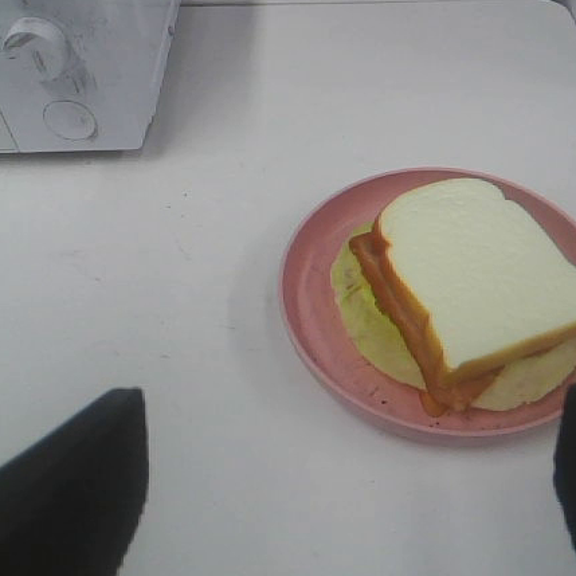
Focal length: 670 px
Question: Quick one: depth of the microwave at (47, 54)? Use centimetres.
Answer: Approx. 43.2cm

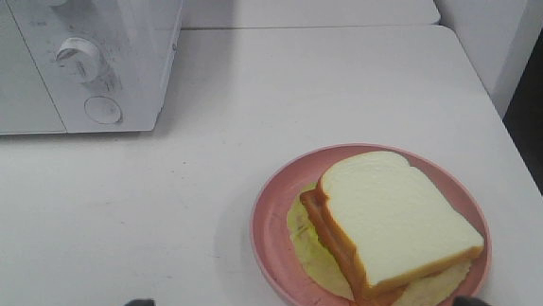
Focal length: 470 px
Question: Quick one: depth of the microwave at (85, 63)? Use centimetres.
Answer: Approx. 43.2cm

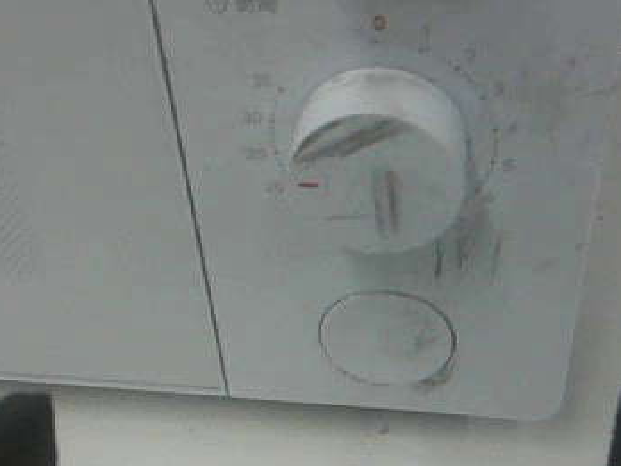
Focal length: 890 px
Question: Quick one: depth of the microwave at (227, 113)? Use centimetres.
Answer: Approx. 19.5cm

